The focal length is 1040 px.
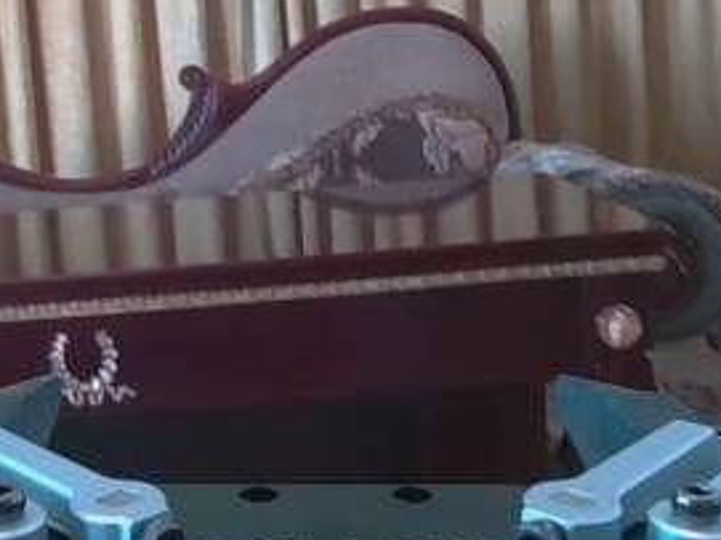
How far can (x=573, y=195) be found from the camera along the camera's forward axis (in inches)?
49.96

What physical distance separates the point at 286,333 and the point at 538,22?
2.389m

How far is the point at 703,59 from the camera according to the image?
3295mm

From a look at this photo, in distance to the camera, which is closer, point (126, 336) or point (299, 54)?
point (126, 336)

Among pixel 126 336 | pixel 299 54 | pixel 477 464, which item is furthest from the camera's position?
pixel 299 54

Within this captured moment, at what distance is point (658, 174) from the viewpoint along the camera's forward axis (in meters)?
1.874

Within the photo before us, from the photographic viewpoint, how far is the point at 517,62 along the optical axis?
10.531 feet

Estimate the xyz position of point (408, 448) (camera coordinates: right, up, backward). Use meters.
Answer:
(0.066, -0.253, -1.552)

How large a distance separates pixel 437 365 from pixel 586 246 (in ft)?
0.626

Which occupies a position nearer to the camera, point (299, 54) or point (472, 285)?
point (472, 285)

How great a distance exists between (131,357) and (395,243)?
289 millimetres

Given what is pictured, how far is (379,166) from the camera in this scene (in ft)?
7.749

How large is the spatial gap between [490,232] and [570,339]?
0.133 meters

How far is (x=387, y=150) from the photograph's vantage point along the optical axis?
7.775 feet

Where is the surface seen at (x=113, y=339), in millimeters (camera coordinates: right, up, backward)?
(-247, -68, -1034)

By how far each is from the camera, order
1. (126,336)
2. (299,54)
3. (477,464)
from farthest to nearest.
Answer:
(299,54), (477,464), (126,336)

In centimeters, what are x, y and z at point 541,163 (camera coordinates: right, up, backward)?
(38.4, 23.1, -226.2)

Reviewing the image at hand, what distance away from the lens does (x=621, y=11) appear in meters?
3.215

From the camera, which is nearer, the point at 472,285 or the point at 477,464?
the point at 472,285

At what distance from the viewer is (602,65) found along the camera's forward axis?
3259 millimetres

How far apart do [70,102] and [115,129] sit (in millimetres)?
157

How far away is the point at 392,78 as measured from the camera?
2549mm

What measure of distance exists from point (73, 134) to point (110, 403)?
216.7 cm
